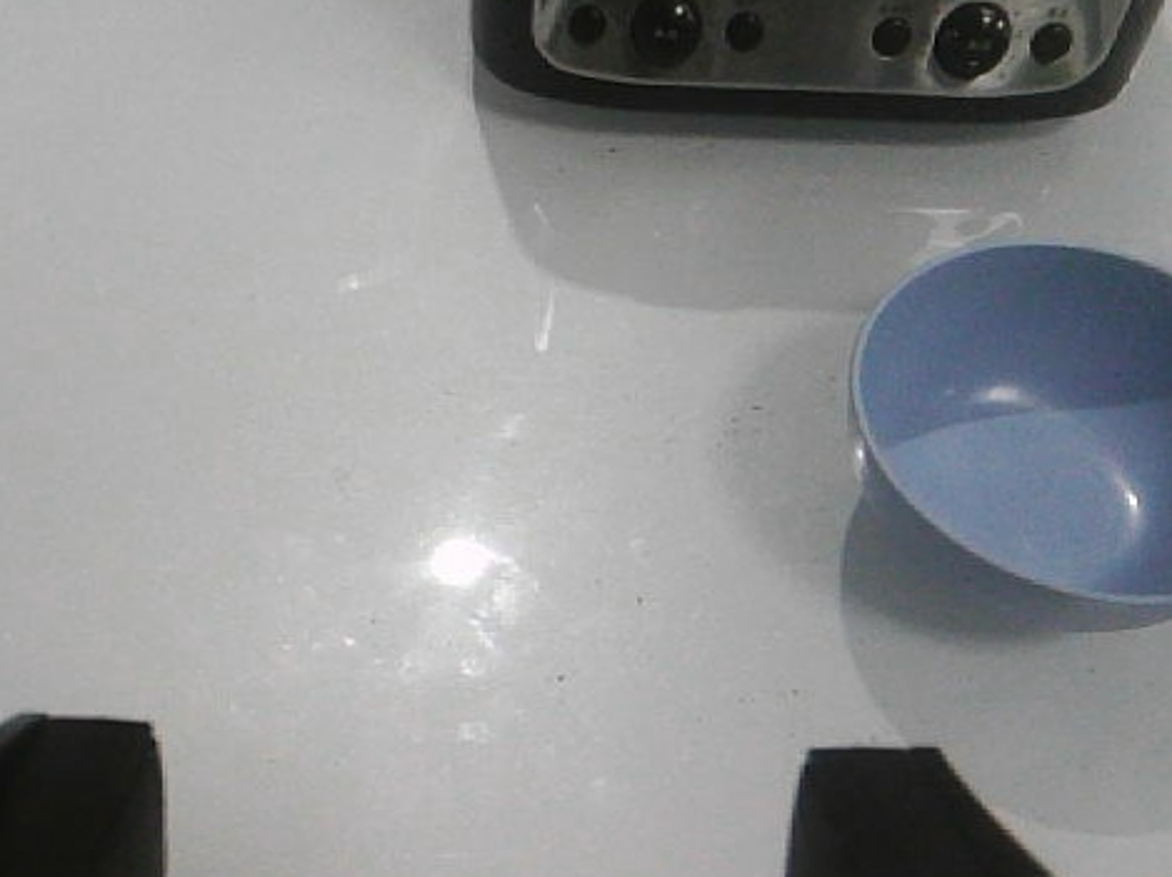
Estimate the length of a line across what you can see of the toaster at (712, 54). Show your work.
Real size: about 25.4 cm
Edges: (481, 54), (1138, 54)
Size in pixels = 1138 - 481 = 657 px
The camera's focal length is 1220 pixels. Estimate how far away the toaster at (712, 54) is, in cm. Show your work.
Depth = focal length * real size / size in pixels = 1220 * 25.4 / 657 = 47.2 cm
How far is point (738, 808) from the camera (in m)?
0.357
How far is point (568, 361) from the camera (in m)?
0.448
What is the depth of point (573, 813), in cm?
35.7
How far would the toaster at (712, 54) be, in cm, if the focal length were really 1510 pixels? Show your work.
Depth = focal length * real size / size in pixels = 1510 * 25.4 / 657 = 58.4 cm
